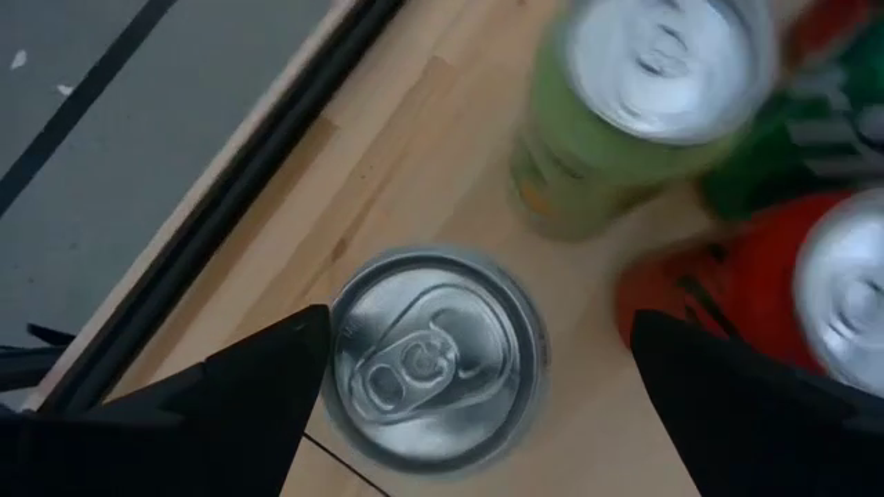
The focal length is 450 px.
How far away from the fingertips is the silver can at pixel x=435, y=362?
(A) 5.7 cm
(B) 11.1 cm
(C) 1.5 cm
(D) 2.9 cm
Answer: C
